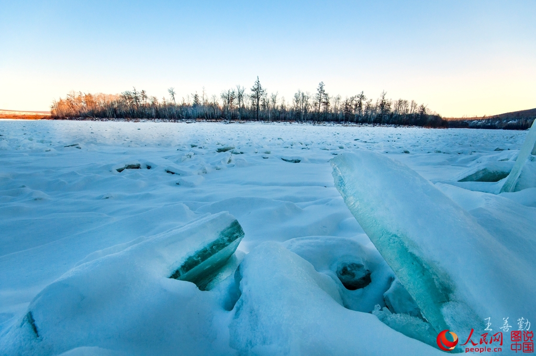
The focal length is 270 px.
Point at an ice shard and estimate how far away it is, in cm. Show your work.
Pixel: (210, 257)
Endpoints: (181, 280), (242, 228)
Size in the image = √((242 − 181)² + (280 − 228)²) = 80 px
Physical size ≈ 45.0 cm
Depth = focal length × physical size ÷ size in the image = 270 × 45.0 ÷ 80 = 151.9 cm
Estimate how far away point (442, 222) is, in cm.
120.7
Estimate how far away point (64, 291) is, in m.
1.162
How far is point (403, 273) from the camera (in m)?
1.248
